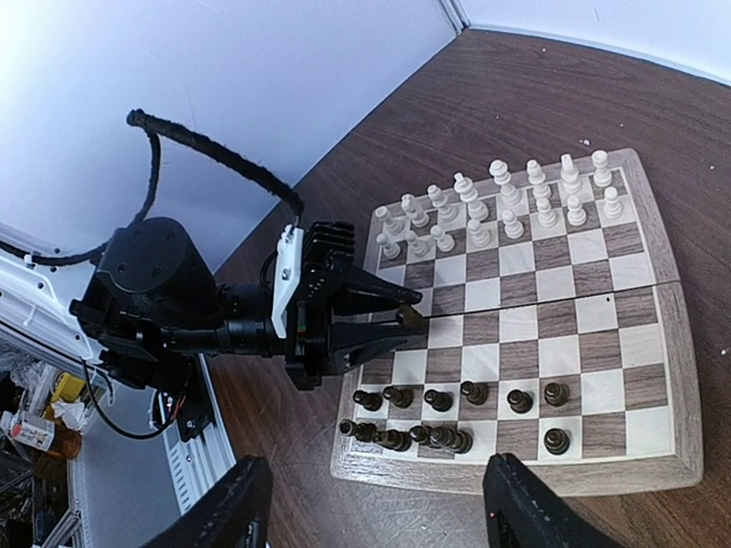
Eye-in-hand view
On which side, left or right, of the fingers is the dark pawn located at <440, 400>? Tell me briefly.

Right, I think.

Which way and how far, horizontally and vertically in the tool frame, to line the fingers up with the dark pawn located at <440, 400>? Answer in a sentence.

It's 4.8 cm right and 10.6 cm down.

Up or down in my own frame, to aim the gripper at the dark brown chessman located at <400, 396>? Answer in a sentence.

Shift down.

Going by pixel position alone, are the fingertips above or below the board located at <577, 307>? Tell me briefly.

In the photo, the fingertips are below the board located at <577, 307>.

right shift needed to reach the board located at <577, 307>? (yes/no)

Yes.

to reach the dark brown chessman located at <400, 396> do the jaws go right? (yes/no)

Yes.

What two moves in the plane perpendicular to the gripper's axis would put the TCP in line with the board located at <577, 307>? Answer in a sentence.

It's 15.1 cm right and 4.3 cm down.

